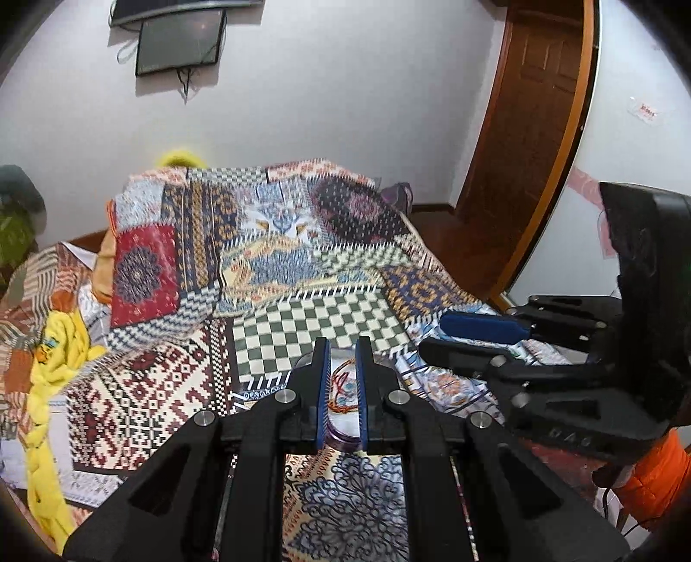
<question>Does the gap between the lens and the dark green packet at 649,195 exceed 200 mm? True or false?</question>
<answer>The camera can't see the dark green packet from here.</answer>
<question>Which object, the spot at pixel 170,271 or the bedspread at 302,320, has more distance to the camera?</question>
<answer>The spot at pixel 170,271 is farther.</answer>
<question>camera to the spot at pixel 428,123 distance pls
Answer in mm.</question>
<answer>Somewhere near 1540 mm.</answer>
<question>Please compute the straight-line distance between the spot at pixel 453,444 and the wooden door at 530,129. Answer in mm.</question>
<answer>Roughly 2023 mm in a straight line.</answer>
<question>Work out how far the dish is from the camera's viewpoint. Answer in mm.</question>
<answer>The camera is 185 mm from the dish.</answer>
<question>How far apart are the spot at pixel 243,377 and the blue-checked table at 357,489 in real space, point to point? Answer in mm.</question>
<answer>This photo doesn't show any blue-checked table.</answer>
